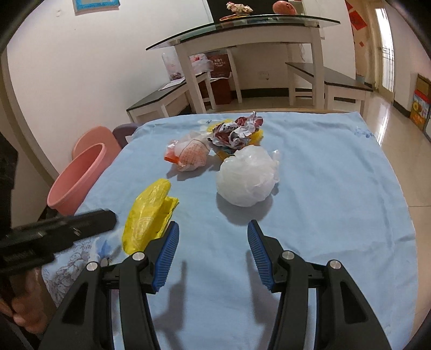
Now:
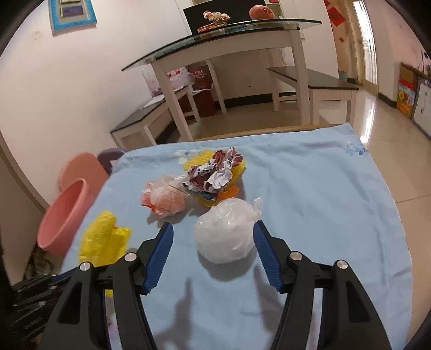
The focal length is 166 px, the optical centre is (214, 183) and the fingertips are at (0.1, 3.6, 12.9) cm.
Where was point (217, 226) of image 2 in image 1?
[240, 165]
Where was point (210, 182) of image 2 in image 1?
[235, 132]
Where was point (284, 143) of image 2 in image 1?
[299, 120]
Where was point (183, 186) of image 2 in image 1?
[208, 140]
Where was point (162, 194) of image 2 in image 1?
[187, 147]
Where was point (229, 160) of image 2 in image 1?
[252, 121]
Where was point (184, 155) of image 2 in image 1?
[206, 124]
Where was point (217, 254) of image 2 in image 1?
[238, 192]
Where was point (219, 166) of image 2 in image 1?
[242, 125]
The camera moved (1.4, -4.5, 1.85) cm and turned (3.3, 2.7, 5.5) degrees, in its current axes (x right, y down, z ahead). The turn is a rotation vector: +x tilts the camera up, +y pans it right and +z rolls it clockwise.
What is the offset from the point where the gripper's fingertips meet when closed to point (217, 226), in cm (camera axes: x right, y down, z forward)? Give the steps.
In image 1: (240, 165)
Lens distortion: small
Corrected for the turn = (240, 165) rotated by (-3.3, -2.7, -5.5) degrees = (231, 173)
Parallax in y = 173 - 226 = -53 px
Pixels from centre = 173 - 183 = -10 px
Depth = (focal length * move down - pixels from centre * move ahead) / parallax = (166 * (-4.5) - (-10) * 1.85) / (-53) = (-747 - (-18.5)) / (-53) = -728.5 / (-53) = 13.7 cm
Right of the camera = (x - centre x) * depth / focal length = (217 - 214) * 13.7 / 166 = 0.2 cm
Down from the camera = (y - centre y) * depth / focal length = (226 - 183) * 13.7 / 166 = 3.5 cm
From the fingertips = (right, down, depth) - fingertips = (0.2, 3.5, 13.7) - (0.1, 3.6, 12.9) = (0.1, -0.1, 0.8) cm
If I closed now, would that point be between the fingertips? maybe
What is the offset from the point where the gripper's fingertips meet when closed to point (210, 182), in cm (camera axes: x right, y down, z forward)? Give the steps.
In image 1: (235, 132)
Lens distortion: small
Corrected for the turn = (235, 132) rotated by (-3.3, -2.7, -5.5) degrees = (222, 141)
Parallax in y = 141 - 182 = -41 px
Pixels from centre = 141 - 183 = -42 px
Depth = (focal length * move down - pixels from centre * move ahead) / parallax = (166 * (-4.5) - (-42) * 1.85) / (-41) = (-747 - (-77.7)) / (-41) = -669.3 / (-41) = 16.3 cm
Right of the camera = (x - centre x) * depth / focal length = (210 - 214) * 16.3 / 166 = -0.4 cm
Down from the camera = (y - centre y) * depth / focal length = (182 - 183) * 16.3 / 166 = -0.1 cm
From the fingertips = (right, down, depth) - fingertips = (-0.4, -0.1, 16.3) - (0.1, 3.6, 12.9) = (-0.5, -3.7, 3.4) cm
If I closed now, would that point be between the fingertips? no
